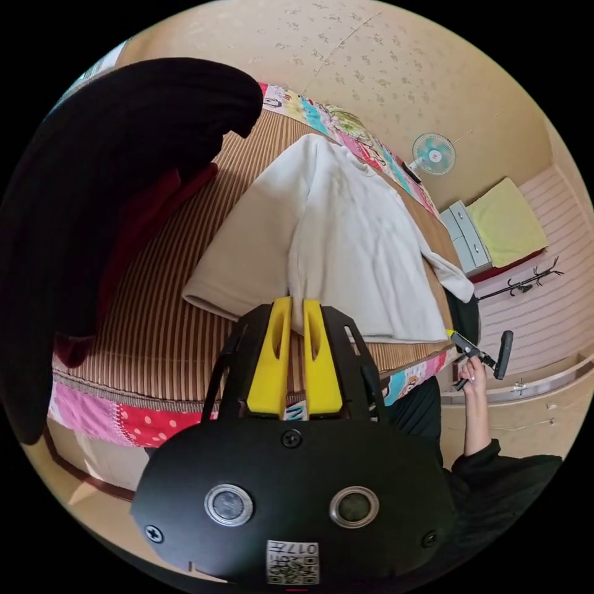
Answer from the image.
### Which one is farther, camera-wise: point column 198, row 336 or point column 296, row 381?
point column 296, row 381

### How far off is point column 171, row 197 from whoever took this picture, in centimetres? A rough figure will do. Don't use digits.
seventeen centimetres

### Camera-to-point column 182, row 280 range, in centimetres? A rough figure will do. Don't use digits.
nineteen centimetres

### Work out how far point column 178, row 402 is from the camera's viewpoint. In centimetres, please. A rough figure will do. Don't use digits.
fifteen centimetres

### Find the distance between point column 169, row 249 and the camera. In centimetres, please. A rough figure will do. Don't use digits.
nineteen centimetres

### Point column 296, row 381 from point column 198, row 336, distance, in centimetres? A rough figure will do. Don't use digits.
thirteen centimetres

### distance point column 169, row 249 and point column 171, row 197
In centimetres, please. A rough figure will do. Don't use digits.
seven centimetres

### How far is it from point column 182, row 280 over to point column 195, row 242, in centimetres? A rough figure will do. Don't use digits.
six centimetres

